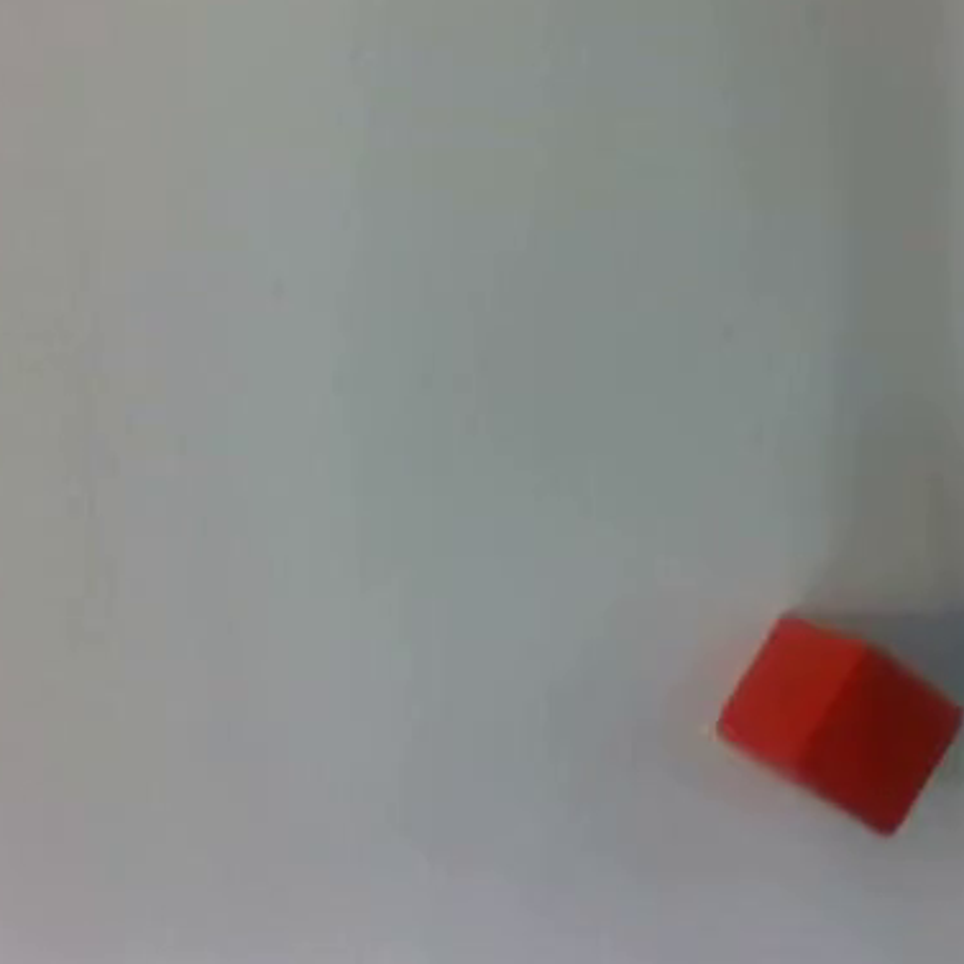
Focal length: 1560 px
How wide is the small red cube @ (x=834, y=722) where the fingers would close on it, in centimeters?
Answer: 4.2 cm.
Please tell me the depth of the small red cube @ (x=834, y=722) as seen from the camera. Answer in centimeters.
Answer: 30.3 cm.
